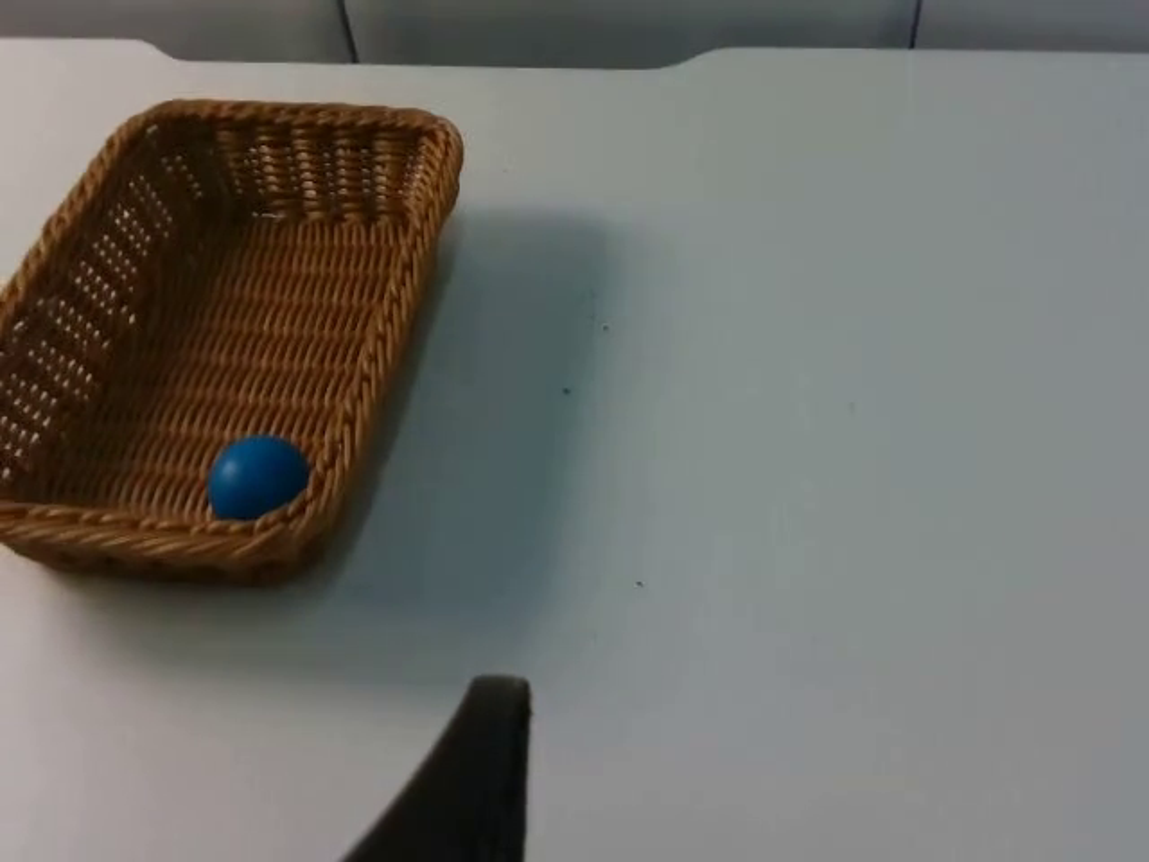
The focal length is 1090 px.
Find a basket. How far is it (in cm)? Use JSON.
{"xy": [218, 291], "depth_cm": 58.4}
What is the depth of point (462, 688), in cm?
43.2
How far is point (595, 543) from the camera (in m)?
0.473
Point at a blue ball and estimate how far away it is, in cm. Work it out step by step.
Location: (257, 476)
Edge pixels: (209, 498), (301, 452)
Size in pixels = √((301 − 209)² + (498 − 452)²) = 103 px
Real size ≈ 4.1 cm
Distance = focal length × real size ÷ size in pixels = 1090 × 4.1 ÷ 103 = 43.4 cm
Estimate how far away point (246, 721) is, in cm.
42.9
